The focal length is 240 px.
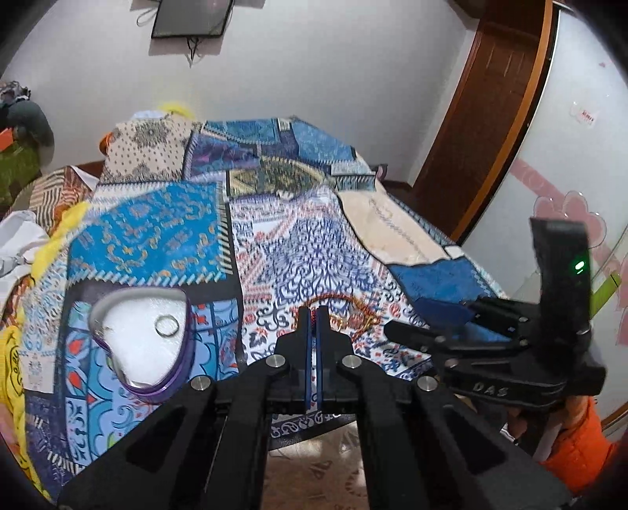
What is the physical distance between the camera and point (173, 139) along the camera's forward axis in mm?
478

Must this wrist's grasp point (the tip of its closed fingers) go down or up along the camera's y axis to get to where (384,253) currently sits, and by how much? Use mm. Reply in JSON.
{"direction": "up", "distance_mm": 34}

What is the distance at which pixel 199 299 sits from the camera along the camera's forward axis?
0.218 metres

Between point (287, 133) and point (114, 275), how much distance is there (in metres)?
0.701

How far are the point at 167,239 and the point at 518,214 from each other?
4.318ft

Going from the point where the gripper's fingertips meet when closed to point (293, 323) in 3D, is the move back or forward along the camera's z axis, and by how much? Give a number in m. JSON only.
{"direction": "forward", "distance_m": 0.055}

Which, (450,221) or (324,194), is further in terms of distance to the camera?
(450,221)

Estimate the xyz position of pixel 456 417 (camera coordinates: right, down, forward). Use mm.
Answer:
(41, 48, 49)

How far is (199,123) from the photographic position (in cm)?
57.1

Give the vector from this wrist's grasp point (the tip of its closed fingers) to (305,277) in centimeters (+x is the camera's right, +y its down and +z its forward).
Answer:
(-0.8, -1.3, 8.7)

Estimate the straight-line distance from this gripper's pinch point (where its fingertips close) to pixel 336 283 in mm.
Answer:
93

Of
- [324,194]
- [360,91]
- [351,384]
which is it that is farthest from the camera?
[360,91]

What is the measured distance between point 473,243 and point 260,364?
1383 mm

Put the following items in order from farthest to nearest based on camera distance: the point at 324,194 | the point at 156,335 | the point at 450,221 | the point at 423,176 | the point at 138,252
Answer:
the point at 423,176
the point at 450,221
the point at 324,194
the point at 138,252
the point at 156,335

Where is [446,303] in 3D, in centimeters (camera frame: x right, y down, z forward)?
(11.6, 4.4, 18.7)

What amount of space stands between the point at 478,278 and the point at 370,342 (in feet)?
0.846

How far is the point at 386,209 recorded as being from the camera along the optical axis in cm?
43.4

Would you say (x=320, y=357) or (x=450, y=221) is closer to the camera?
(x=320, y=357)

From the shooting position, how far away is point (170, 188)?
0.348 m

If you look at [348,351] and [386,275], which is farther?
[386,275]

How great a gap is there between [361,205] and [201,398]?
0.372m

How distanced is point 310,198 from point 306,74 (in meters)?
1.323

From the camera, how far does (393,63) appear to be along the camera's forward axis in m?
1.270

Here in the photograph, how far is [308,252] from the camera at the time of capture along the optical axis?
0.239 meters

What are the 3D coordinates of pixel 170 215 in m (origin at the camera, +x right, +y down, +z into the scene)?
(-0.196, -0.050, 0.284)

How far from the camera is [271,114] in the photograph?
1306 mm

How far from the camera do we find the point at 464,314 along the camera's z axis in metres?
0.169
